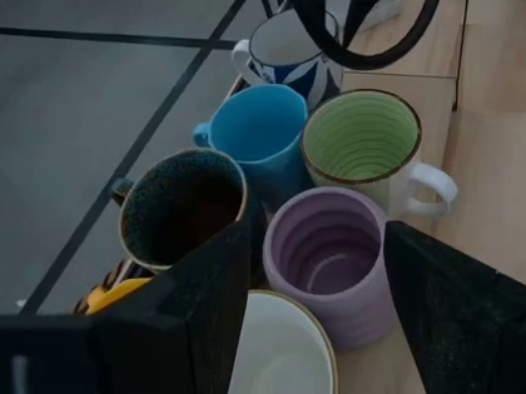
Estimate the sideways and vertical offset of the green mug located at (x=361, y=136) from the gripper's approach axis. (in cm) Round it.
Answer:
It's 5 cm right and 3 cm down in the gripper's frame.
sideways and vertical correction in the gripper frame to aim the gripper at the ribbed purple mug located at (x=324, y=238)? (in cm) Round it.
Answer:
Go 2 cm right and 9 cm down.
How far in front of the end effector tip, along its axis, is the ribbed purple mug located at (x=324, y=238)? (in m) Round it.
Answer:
Looks like 0.17 m.
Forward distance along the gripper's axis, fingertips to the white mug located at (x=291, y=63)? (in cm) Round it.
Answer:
27 cm ahead.
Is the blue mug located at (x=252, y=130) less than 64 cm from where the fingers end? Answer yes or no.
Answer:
yes
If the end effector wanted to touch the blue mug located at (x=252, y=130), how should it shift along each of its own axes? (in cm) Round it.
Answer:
The fingertips will meet the blue mug located at (x=252, y=130) after a gripper-frame move of 4 cm left, 4 cm down and 27 cm forward.
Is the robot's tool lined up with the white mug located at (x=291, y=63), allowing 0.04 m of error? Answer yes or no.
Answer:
yes
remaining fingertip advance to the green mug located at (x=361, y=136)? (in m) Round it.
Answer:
About 0.22 m along the axis.
